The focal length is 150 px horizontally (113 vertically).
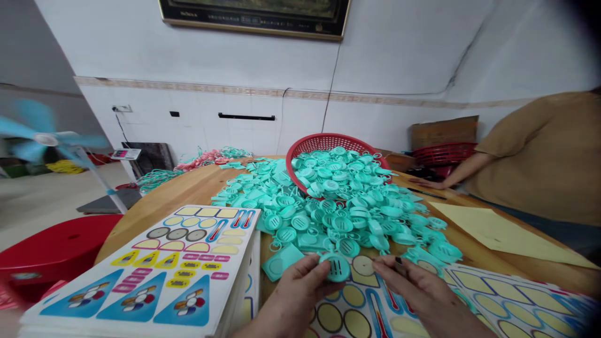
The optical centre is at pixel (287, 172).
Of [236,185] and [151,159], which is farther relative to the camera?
[151,159]

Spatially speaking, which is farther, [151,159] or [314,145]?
[151,159]

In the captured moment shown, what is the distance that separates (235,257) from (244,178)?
46.6cm

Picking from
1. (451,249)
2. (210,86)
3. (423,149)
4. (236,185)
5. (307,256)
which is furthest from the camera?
(423,149)

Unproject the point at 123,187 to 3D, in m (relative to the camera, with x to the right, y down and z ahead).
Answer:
(-1.896, 0.230, 1.701)

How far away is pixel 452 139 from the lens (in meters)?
1.372

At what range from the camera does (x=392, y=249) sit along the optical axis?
0.365 metres

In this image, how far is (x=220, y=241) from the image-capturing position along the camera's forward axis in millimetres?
292

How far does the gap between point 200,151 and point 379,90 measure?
6.164 ft

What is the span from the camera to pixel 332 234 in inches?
13.76

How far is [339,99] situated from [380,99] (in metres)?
0.420

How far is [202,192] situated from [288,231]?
0.404m

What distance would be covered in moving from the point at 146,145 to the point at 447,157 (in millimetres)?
3088

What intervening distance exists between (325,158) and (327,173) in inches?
3.86

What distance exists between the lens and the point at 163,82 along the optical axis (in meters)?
1.266

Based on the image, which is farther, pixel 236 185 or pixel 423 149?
pixel 423 149

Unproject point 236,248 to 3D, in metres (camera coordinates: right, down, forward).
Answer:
(-0.095, 0.190, 0.277)

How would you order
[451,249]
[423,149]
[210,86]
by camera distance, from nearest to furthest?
[451,249] → [210,86] → [423,149]

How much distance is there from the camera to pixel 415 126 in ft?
5.127

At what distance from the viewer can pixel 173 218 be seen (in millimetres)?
349

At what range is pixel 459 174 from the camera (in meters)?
0.721

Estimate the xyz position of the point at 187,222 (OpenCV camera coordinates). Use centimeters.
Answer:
(-22.9, 15.2, 34.0)

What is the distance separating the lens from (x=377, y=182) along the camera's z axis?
0.489m
